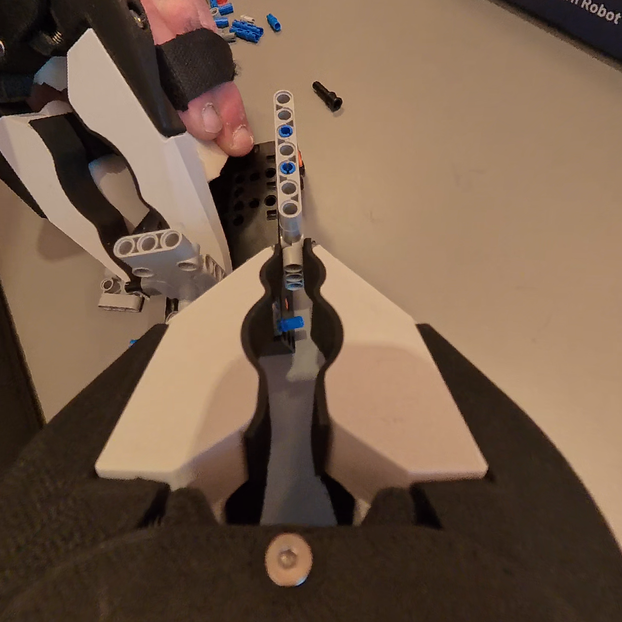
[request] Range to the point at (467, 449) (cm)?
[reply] Roughly 7.0 centimetres.
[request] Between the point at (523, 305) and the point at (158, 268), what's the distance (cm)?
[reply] roughly 14.8 centimetres
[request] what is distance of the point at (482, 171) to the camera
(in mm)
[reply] That's 196 millimetres.
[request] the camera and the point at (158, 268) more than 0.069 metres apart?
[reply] Yes.
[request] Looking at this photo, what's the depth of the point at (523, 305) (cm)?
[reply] I'd say 17.3 centimetres.
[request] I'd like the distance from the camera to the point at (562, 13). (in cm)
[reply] Maybe 20.1 centimetres.
